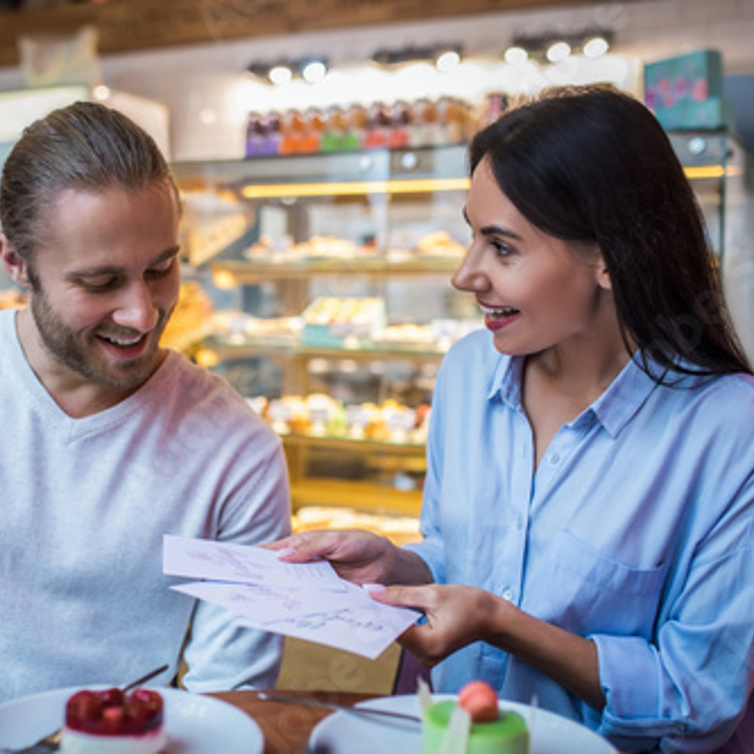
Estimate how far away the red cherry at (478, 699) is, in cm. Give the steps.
Opposite edges: (457, 701), (498, 701)
Actual size ≈ 4.3 cm
Size in the image = 498 - 457 = 41 px
Focal length ≈ 970 px
Distance = focal length * actual size / size in the image = 970 * 4.3 / 41 = 101.7 cm
